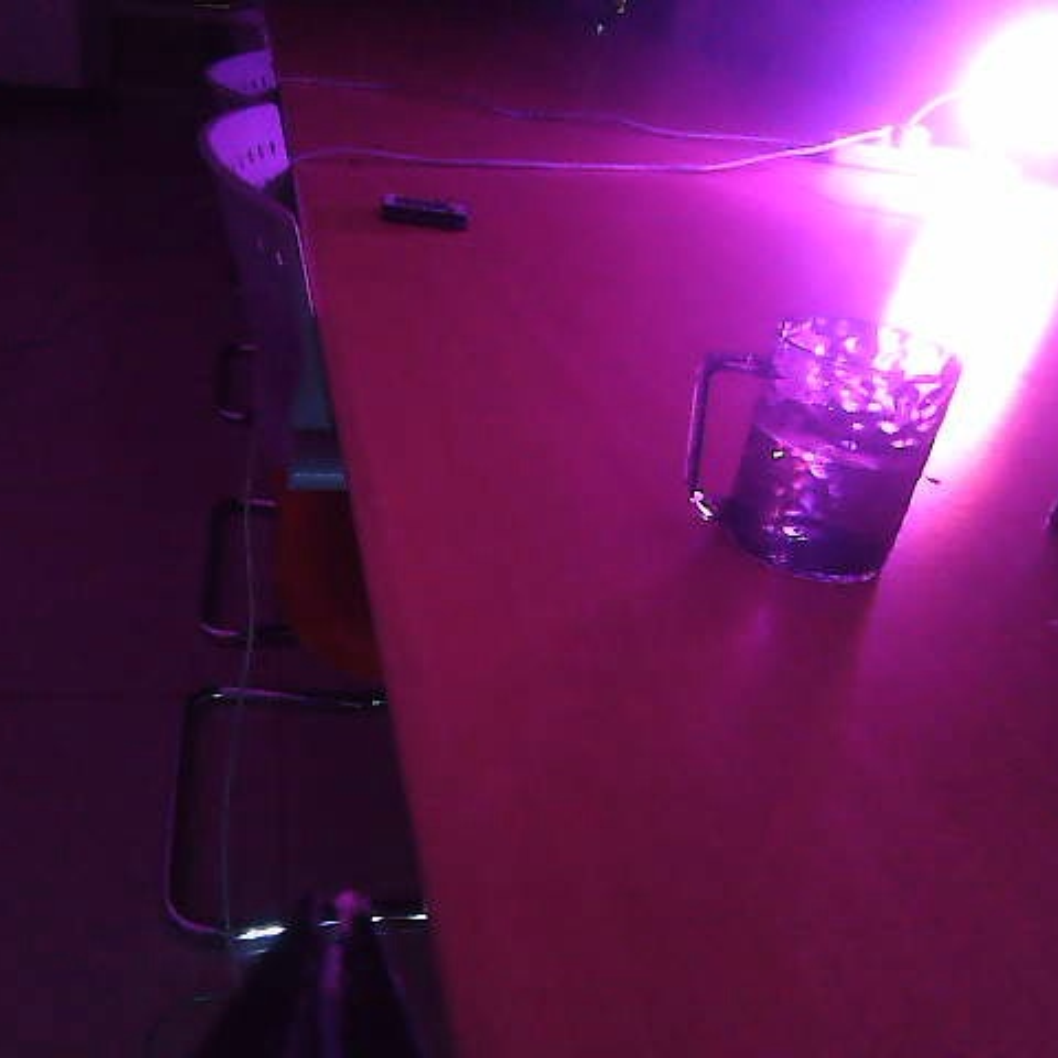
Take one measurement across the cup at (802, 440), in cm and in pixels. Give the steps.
Actual span ≈ 10.9 cm
Edges: (757, 557), (850, 321)
Span in the image = √((850 - 757)² + (557 - 321)²) = 254 px
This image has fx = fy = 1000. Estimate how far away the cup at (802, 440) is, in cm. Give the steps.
Depth = focal length · actual span / span in the image = 1000 · 10.9 / 254 = 42.9 cm
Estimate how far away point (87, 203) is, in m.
3.514
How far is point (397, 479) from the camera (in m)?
0.472
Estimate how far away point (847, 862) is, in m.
0.290
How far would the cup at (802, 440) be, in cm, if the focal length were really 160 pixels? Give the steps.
Depth = focal length · actual span / span in the image = 160 · 10.9 / 254 = 6.9 cm
